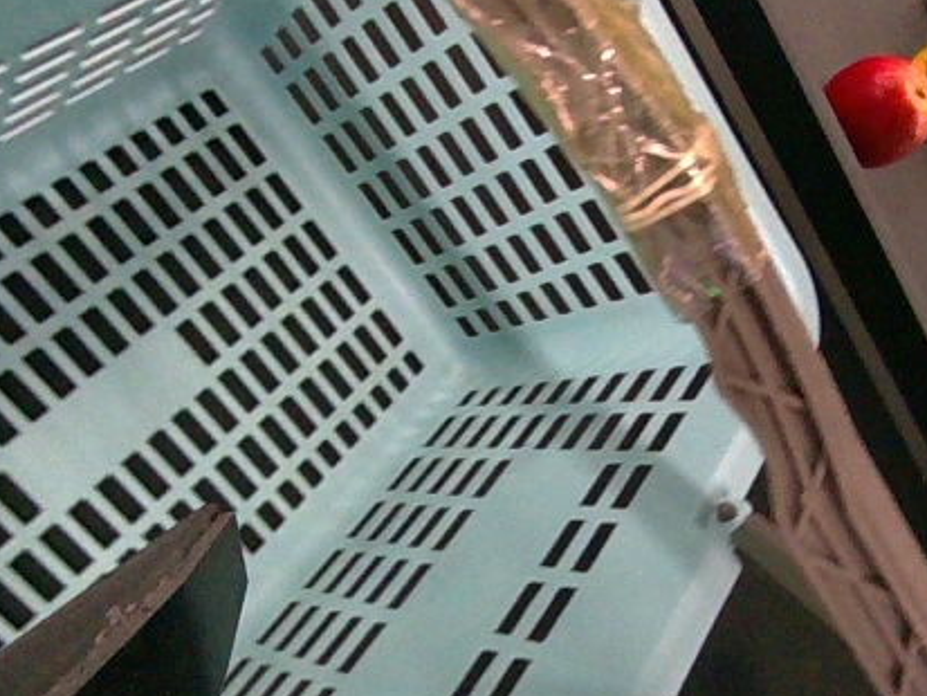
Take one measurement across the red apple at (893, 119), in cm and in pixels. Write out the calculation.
Physical span ~ 9.5 cm
Opposite edges: (864, 60), (911, 154)
Apparent span = sqrt((911 - 864)**2 + (154 - 60)**2) = 105 px
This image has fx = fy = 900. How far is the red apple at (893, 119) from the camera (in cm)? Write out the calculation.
Distance from the camera = focal length * physical span / apparent span = 900 * 9.5 / 105 = 81.4 cm
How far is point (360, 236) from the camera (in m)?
0.460
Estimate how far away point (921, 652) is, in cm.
15.1
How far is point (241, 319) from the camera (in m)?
0.411
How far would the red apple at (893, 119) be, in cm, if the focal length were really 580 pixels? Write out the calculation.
Distance from the camera = focal length * physical span / apparent span = 580 * 9.5 / 105 = 52.5 cm
